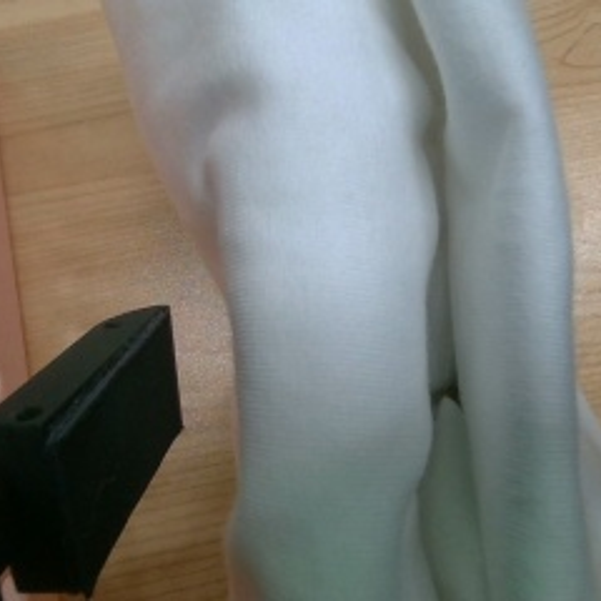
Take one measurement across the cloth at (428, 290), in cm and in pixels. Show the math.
True size ~ 4.2 cm
Edge pixels: (234, 332), (571, 260)
Size in the image = sqrt((571 - 234)**2 + (332 - 260)**2) = 345 px
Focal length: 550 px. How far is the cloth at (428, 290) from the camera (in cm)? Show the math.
Depth = focal length * true size / size in the image = 550 * 4.2 / 345 = 6.7 cm
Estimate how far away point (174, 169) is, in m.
0.090
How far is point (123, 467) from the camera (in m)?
0.077
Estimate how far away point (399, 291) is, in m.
0.067
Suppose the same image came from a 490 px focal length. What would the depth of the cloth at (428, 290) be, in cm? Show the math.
Depth = focal length * true size / size in the image = 490 * 4.2 / 345 = 6.0 cm
